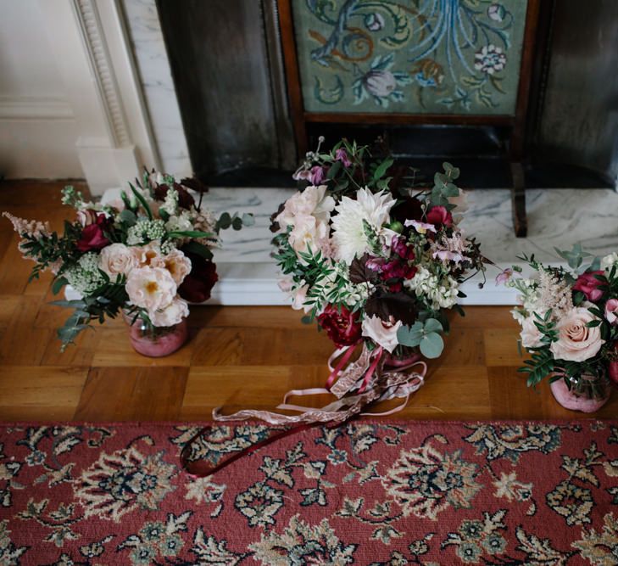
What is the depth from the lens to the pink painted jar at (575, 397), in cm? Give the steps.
Edges: (550, 389), (610, 395)
Physical size across the line of sight ≈ 13.2 cm
Apparent size = sqrt((610 - 550)^2 + (395 - 389)^2) = 60 px
Focal length ≈ 700 px
Distance = focal length * physical size / apparent size = 700 * 13.2 / 60 = 154.0 cm
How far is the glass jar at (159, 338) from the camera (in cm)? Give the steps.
Edges: (129, 336), (187, 336)
Physical size across the line of sight ≈ 14.1 cm
Apparent size = 187 - 129 = 58 px
Distance = focal length * physical size / apparent size = 700 * 14.1 / 58 = 170.2 cm
